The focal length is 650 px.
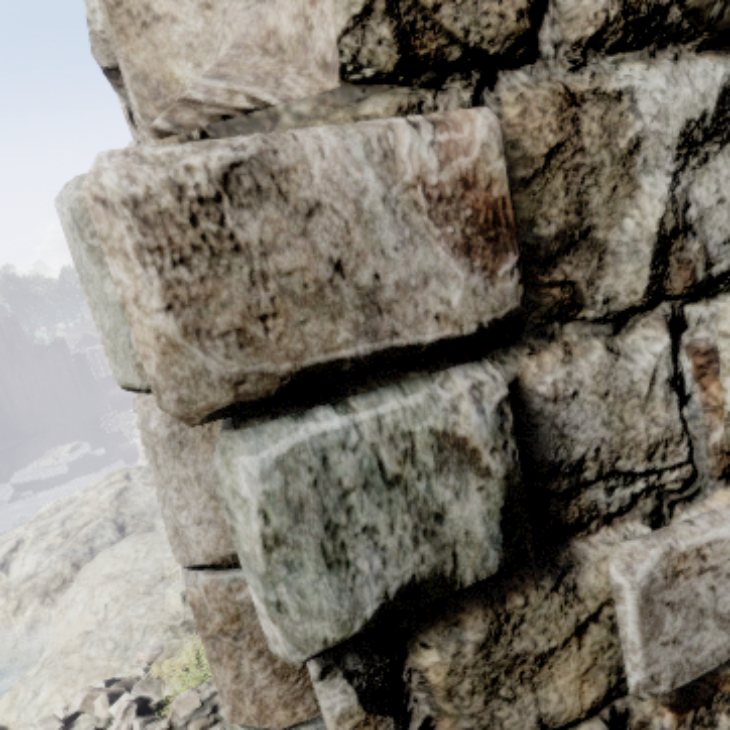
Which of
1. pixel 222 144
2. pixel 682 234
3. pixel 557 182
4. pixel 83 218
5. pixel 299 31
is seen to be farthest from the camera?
pixel 83 218

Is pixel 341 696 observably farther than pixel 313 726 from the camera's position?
No

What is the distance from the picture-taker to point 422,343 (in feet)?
5.05

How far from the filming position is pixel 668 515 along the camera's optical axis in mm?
1829

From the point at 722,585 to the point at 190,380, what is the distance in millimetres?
1671

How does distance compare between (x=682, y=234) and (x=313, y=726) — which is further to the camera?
(x=313, y=726)

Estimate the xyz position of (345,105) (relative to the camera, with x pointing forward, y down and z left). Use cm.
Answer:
(150, -56, 3)

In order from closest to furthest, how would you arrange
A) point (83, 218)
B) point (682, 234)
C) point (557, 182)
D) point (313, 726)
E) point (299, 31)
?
1. point (299, 31)
2. point (557, 182)
3. point (682, 234)
4. point (83, 218)
5. point (313, 726)

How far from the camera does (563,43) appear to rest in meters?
1.61

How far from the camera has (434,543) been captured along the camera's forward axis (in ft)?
5.10

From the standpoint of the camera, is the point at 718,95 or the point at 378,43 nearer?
the point at 378,43

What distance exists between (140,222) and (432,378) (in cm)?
70

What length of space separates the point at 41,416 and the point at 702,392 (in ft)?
301

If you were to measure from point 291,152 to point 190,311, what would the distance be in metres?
0.39

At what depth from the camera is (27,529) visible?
20.2 meters

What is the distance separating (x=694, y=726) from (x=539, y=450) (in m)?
1.22

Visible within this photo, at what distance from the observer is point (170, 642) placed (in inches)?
469

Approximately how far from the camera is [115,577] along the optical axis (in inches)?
619

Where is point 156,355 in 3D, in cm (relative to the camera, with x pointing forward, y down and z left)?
(142, -1, 41)

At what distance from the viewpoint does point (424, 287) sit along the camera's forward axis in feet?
5.02

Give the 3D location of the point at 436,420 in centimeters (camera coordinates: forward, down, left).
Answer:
(153, 14, -18)

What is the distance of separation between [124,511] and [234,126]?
21.4 meters

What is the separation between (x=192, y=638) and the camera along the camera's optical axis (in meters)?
11.6
